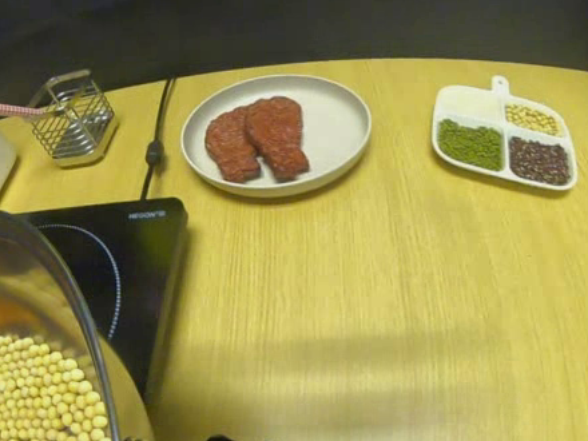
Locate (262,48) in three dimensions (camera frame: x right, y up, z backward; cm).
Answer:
(-3.4, 28.6, -58.1)

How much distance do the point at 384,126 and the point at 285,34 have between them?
22.8 centimetres

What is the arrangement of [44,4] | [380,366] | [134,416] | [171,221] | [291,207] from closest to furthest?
[134,416]
[380,366]
[171,221]
[291,207]
[44,4]

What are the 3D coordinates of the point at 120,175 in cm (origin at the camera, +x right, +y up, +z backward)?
(-19.8, 6.3, -46.5)

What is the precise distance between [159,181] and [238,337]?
0.23 m

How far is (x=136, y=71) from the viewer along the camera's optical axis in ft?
1.96

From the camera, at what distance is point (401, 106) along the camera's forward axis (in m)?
0.49

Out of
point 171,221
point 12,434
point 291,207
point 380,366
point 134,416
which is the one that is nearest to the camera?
point 134,416

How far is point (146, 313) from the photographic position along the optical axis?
10.84 inches

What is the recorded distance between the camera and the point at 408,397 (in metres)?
0.27

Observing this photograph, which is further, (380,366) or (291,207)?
(291,207)

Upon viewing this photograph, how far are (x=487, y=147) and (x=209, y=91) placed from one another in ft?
1.22

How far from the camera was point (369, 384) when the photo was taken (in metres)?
0.28

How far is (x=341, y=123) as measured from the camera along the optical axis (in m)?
0.47

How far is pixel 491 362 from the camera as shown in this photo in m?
0.28

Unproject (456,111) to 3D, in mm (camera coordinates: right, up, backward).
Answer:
(189, 143, -452)

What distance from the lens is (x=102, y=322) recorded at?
0.27 meters

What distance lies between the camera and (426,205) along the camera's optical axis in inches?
15.13

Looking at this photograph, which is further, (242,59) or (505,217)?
(242,59)

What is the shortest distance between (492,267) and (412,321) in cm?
9.1

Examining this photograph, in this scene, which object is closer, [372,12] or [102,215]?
[102,215]

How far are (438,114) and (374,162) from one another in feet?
0.35
